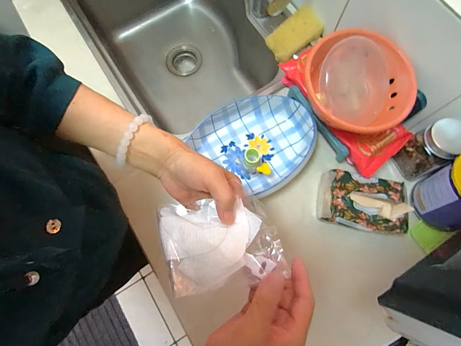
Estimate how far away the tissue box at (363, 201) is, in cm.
45.2
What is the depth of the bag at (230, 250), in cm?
27.4
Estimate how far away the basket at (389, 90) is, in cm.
44.3
